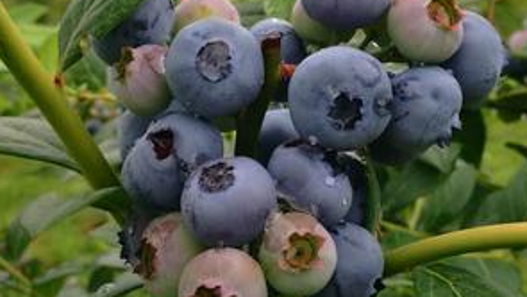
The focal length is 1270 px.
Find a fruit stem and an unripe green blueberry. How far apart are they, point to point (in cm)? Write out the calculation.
Fruit stem: at (261, 101), depth ≈ 20.8 cm
Unripe green blueberry: at (222, 292), depth ≈ 19.4 cm
Offset across the image ≈ 2.9 cm
Depth offset = 20.8 - 19.4 = 1.4 cm
Distance = √(offset across the image² + depth offset²) = √(2.9² + 1.4²) = 3.2 cm
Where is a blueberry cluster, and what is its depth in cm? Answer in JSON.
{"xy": [306, 149], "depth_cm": 20.4}
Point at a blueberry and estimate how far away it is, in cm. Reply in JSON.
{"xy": [349, 280], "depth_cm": 20.4}
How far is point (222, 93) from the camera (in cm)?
19.9
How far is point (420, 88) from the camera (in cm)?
20.8
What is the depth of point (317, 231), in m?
0.197
